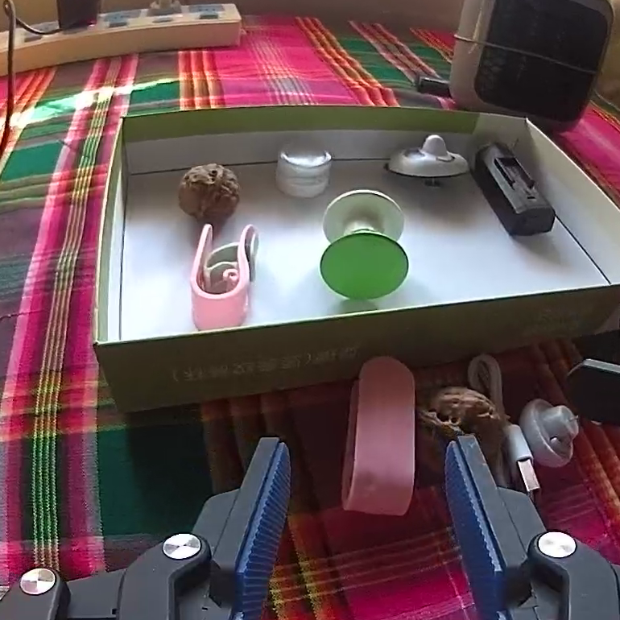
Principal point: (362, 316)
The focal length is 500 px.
(1) What is the position of the power strip expressed in the camera frame? Axes: x right, y down, z forward. Answer in m.
Solution: (-0.220, -0.244, 0.332)
(2) How many m is the pink clip from the camera along each axis? The axes are x right, y down, z forward; give signed x, y, z.
Solution: (-0.053, -0.016, 0.177)
(3) xyz of the green spool relative to the camera, in m, axes x right, y down, z forward.
Solution: (-0.001, -0.029, 0.179)
(4) What translation vector, in m, points from the camera to the small grey heater? Axes: x right, y down, z forward.
Solution: (0.119, -0.205, 0.301)
(5) xyz of the walnut relative to the camera, in m, axes x right, y down, z forward.
Solution: (-0.066, -0.057, 0.198)
(6) Report x, y, z in m for the white jar, relative to the camera, with axes x right, y down, z forward.
Solution: (-0.030, -0.074, 0.228)
